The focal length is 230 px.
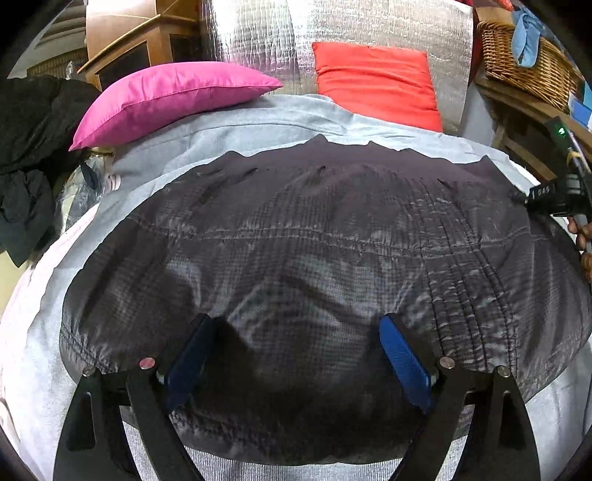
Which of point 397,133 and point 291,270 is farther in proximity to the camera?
point 397,133

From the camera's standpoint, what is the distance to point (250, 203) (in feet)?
0.537

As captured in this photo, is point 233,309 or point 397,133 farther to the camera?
point 397,133

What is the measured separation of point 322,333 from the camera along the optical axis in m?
0.104

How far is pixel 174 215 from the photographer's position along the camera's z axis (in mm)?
167

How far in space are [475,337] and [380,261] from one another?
0.231 feet

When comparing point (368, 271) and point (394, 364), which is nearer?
point (394, 364)

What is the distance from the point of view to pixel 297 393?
0.283 ft

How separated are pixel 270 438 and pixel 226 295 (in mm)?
78

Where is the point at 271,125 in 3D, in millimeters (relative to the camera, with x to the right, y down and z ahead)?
(-43, -223, 355)

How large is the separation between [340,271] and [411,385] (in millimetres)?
70

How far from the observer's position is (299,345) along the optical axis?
0.100m

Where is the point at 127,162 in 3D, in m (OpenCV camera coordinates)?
(-0.343, -0.184, 0.339)

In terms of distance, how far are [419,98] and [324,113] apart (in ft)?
1.151

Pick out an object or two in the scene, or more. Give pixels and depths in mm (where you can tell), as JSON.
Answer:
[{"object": "silver quilted backing", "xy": [255, 37]}, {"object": "grey blanket", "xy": [258, 122], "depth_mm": 353}]

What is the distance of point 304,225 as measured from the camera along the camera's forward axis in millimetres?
141

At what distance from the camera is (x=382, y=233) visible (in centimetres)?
13.4

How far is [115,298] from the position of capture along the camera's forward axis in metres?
0.112
